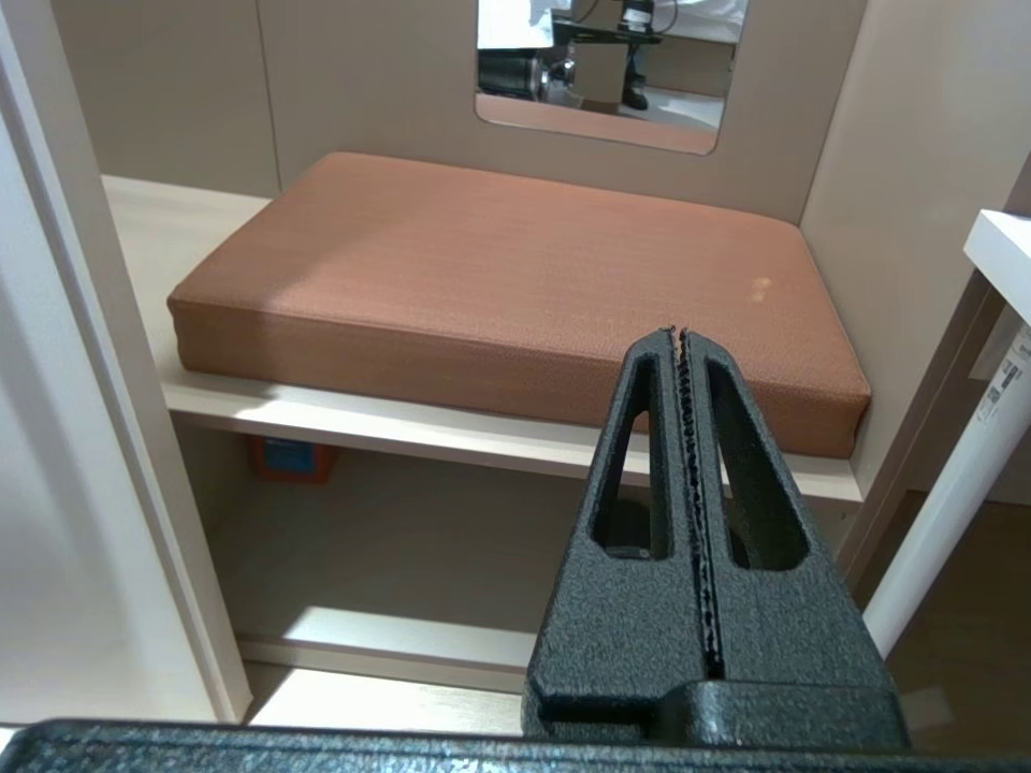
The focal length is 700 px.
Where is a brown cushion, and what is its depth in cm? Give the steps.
Position in the image: (520, 270)
Opposite edges: (210, 253), (849, 342)
Span in the image = sqrt((849 - 210)^2 + (342 - 253)^2) = 645 px
Physical span: about 67.0 cm
Distance from the camera = focal length * physical span / span in the image = 700 * 67.0 / 645 = 72.7 cm
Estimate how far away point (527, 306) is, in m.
0.707
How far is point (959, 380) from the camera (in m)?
0.593
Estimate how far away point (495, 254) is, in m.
0.783
